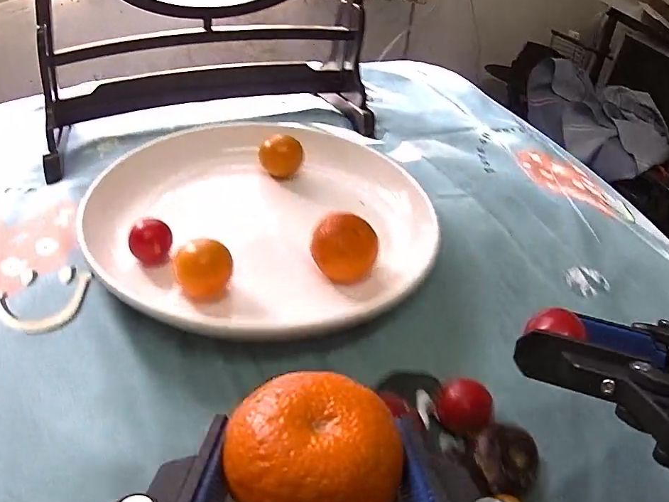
Q: To push the white plate near (202, 181) aside, should the gripper travel along the right or left part of the frame?
A: left
Q: If the small orange fruit near (344, 242) tows the red tomato near (151, 239) behind it, which way is the pair heading in the image, right or left?
A: right
